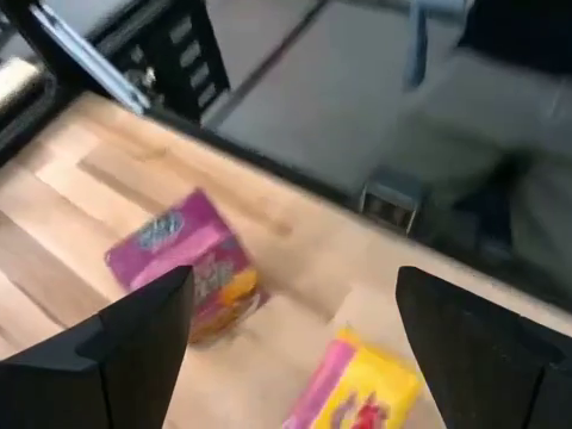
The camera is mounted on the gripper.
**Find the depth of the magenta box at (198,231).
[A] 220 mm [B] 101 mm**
A

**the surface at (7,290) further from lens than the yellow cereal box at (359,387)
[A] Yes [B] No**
A

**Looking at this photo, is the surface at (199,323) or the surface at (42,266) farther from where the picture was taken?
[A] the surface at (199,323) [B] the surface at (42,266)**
B

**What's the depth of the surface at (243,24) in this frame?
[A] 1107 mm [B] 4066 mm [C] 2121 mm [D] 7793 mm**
C

